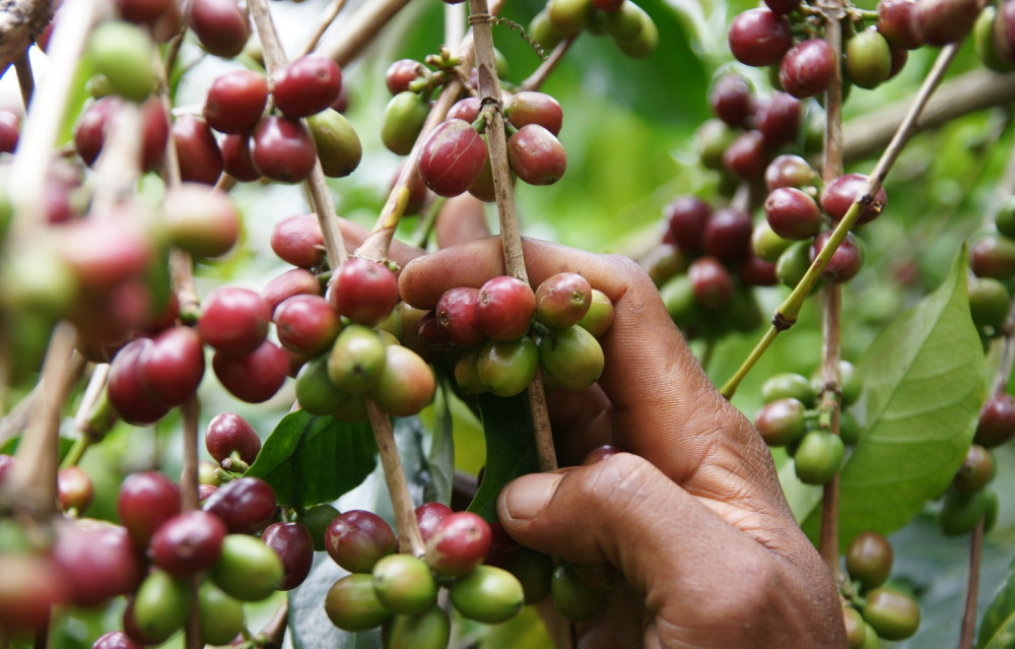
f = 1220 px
Prompt: distance camera the green leaf at (912, 412)
Response: Somewhere near 35.7 centimetres.

Prompt: Which of these two is further from the camera: the twig at (850, 219), the red coffee cherry at (307, 85)?
Response: That's the twig.

Prompt: distance camera the coffee cherry at (95, 562)
Response: The coffee cherry at (95, 562) sits about 20.0 centimetres away.

Prompt: Please determine how far apart the green leaf at (912, 412) and the coffee cherry at (95, 562) are.
Response: My estimate is 24.4 centimetres.

